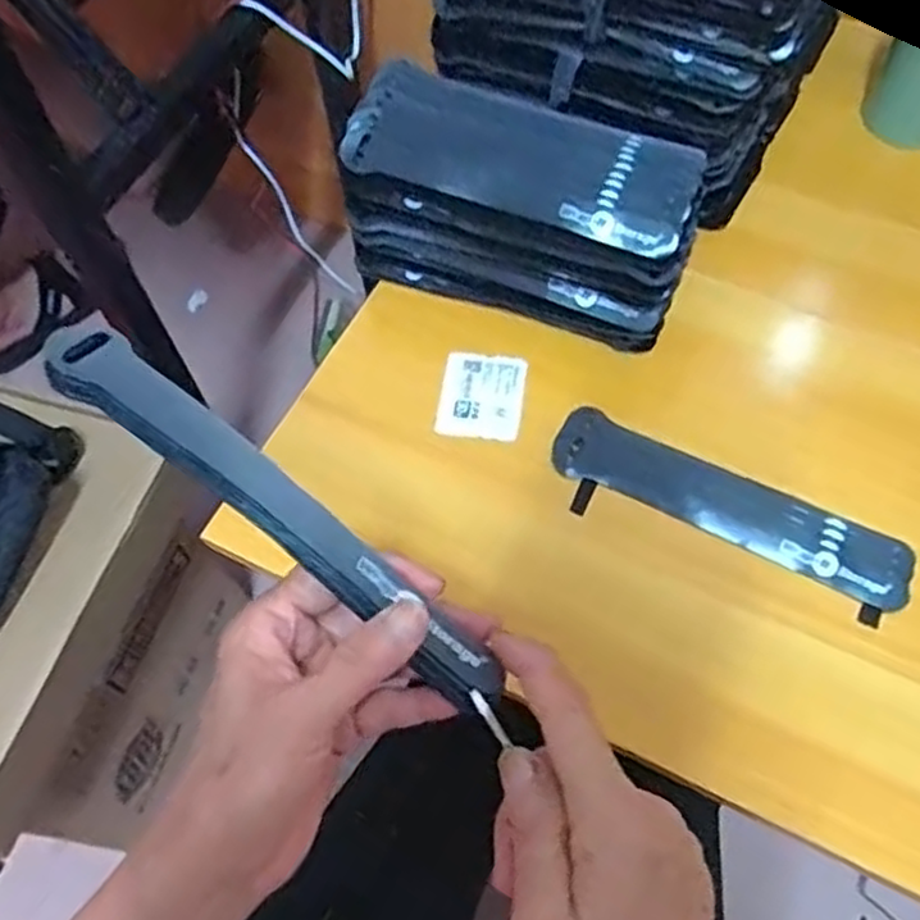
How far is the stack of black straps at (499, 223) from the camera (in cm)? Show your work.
Opposite edges: (338, 151), (687, 258)
Physical span ≈ 22.6 cm
Span in pixels = √((687 − 338)² + (258 − 151)²) = 365 px
Focal length ≈ 850 px
Distance = focal length × physical span / span in pixels = 850 × 22.6 / 365 = 52.6 cm
